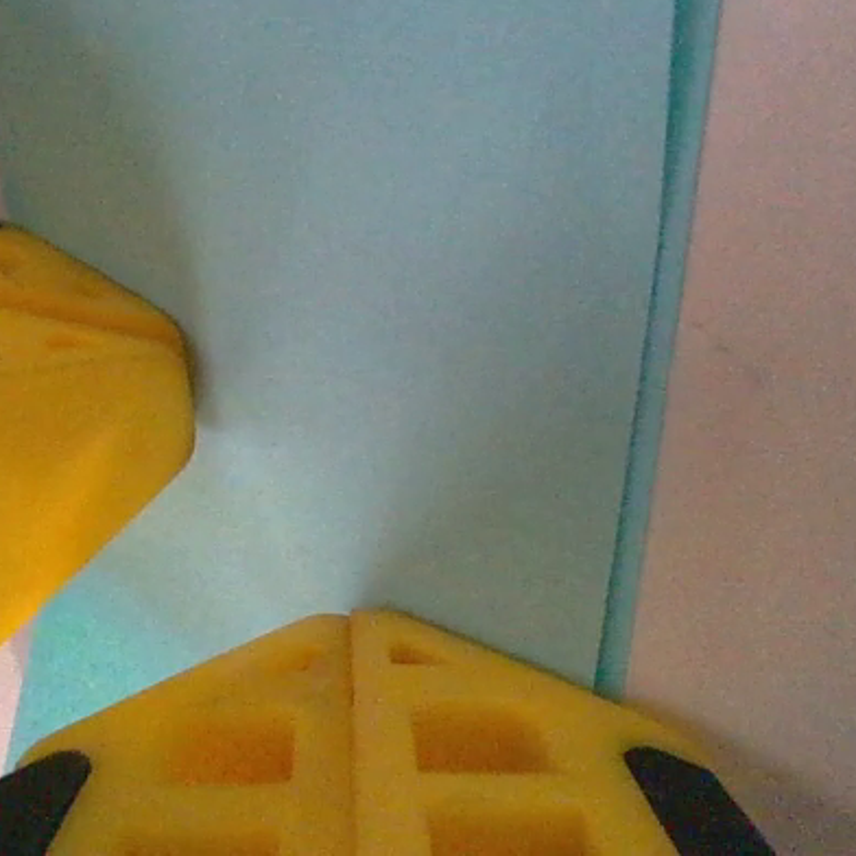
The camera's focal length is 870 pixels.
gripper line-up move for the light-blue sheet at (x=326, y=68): Left: 0 in / up: 2 in
